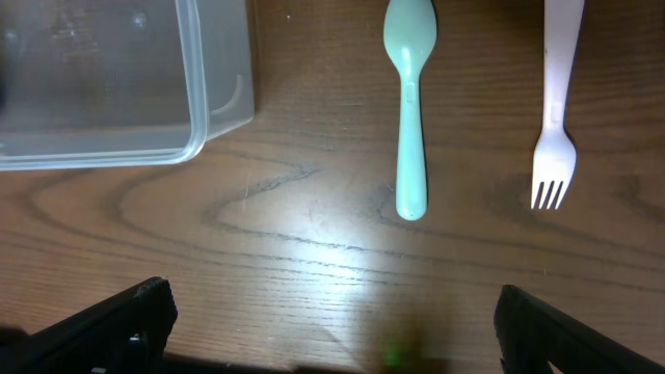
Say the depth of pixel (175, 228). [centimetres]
I'd say 29.8 cm.
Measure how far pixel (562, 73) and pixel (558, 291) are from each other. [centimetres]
16.0 cm or so.
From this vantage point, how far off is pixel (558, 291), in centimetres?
Estimated at 25.3 cm.
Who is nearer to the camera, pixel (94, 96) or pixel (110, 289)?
Pixel (94, 96) is the nearer one.
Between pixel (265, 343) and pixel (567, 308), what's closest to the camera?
Going with pixel (567, 308).
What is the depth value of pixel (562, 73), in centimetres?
About 20.9 cm.
